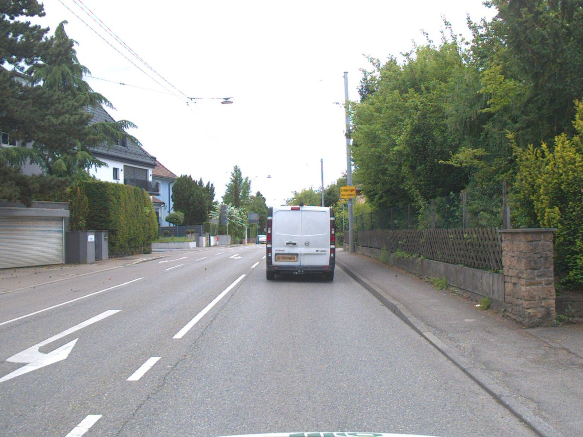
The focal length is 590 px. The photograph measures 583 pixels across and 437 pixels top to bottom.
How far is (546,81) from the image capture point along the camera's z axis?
403 inches

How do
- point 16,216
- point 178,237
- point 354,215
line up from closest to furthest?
point 16,216 < point 354,215 < point 178,237

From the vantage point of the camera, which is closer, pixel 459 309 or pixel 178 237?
pixel 459 309

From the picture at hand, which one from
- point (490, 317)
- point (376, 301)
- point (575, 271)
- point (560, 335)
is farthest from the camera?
point (376, 301)

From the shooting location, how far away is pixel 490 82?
1208 cm

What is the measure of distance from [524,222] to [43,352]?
7.34m

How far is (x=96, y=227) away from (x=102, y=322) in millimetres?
21184

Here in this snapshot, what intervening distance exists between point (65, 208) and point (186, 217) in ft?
127

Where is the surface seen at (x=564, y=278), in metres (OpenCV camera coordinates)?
(3.94, 0.83, 8.43)

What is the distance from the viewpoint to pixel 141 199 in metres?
33.6

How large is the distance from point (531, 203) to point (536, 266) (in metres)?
1.57

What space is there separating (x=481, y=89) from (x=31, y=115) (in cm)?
1639

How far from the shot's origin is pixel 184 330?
328 inches

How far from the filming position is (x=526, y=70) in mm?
9935

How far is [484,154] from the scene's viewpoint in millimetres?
12526

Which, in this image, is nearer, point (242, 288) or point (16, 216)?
point (242, 288)

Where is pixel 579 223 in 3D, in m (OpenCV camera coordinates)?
(4.08, 0.07, 8.25)

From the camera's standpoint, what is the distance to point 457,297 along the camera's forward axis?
10.7m

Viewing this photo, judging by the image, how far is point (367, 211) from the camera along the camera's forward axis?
28.0m

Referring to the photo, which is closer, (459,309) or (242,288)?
(459,309)

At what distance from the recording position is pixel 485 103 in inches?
522

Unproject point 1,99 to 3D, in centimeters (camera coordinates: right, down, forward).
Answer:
(-992, -389, 2032)

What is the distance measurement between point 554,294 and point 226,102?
20.9 m
